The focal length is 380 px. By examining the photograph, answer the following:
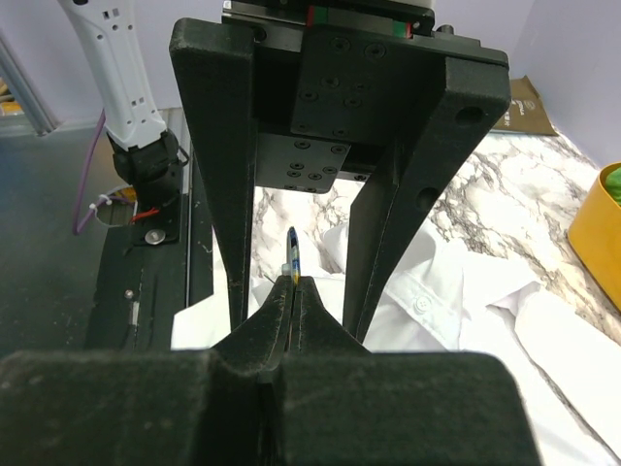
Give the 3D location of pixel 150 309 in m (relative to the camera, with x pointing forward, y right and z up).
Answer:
(0.508, -0.217, -0.099)

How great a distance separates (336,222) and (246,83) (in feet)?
1.668

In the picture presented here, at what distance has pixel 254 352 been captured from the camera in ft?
0.252

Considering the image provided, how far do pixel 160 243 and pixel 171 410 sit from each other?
0.591 metres

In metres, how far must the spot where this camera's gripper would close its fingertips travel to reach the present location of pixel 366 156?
0.072

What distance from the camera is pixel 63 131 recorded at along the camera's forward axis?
0.778 metres

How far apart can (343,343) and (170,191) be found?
591 millimetres

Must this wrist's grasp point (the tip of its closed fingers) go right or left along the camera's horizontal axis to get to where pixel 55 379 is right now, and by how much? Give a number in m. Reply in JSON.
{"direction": "left", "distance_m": 0.016}

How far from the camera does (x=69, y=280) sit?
0.537 metres

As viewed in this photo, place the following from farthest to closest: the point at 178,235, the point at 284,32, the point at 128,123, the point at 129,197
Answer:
the point at 129,197 → the point at 178,235 → the point at 128,123 → the point at 284,32

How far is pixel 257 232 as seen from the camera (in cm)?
59.7

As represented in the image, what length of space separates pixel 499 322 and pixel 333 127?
433mm

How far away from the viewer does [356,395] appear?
0.104 feet

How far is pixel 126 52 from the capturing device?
1.389 ft

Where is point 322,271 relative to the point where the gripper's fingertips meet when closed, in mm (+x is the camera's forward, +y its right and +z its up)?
(398, 20, -32)

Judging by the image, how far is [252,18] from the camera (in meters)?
0.109

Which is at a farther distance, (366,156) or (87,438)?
(366,156)

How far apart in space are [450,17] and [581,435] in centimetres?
77.2

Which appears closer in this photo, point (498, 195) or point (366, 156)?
point (366, 156)

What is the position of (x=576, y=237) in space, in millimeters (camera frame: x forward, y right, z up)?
(556, 389, -3)

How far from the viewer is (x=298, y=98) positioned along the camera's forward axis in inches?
5.01

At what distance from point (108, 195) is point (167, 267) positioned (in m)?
0.206

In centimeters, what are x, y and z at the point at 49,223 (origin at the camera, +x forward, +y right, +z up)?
(61.0, -42.7, 1.8)

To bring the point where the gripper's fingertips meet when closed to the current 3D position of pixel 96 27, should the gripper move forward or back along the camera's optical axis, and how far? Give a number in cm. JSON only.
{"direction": "forward", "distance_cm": 23.6}

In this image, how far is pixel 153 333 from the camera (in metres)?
0.485

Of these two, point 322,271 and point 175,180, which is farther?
point 175,180

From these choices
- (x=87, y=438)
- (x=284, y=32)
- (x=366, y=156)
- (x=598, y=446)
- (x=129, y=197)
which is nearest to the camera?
(x=87, y=438)
